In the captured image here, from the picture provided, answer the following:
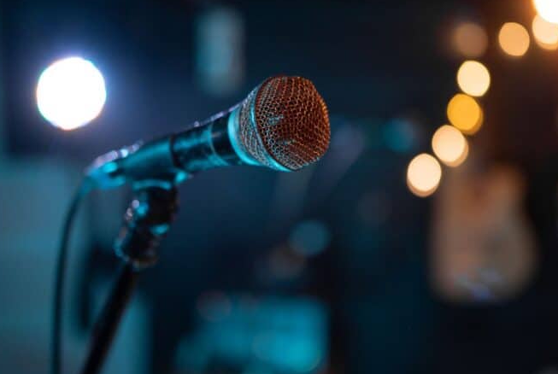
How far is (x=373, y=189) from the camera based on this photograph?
4332mm

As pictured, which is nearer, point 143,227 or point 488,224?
point 143,227

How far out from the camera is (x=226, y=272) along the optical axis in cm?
424

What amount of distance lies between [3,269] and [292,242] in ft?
6.87

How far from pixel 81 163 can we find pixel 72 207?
200 cm

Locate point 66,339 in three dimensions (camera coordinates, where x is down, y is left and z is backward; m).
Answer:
(0.61, 0.85, -2.42)

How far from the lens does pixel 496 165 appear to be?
3.77m

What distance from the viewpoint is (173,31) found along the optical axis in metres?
3.87

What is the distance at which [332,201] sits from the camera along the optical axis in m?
4.37

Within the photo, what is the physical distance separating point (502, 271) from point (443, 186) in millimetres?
666

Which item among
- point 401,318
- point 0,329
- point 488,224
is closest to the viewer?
point 0,329

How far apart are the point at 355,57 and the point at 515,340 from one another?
2.11 metres

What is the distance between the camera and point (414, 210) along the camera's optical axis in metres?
4.29

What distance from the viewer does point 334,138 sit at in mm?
4150

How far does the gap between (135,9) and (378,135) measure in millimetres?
1778

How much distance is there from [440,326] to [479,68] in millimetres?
1842

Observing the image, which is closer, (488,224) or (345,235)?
(488,224)

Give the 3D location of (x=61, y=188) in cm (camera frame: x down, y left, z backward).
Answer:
(1, 96, -267)

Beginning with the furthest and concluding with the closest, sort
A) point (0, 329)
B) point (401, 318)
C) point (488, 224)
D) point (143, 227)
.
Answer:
point (401, 318)
point (488, 224)
point (0, 329)
point (143, 227)

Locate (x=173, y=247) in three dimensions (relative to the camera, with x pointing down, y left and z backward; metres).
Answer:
(0.41, 0.72, -4.15)

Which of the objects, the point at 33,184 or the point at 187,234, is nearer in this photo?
the point at 33,184

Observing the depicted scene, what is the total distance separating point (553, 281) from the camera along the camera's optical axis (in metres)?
3.80

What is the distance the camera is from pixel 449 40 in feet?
12.4
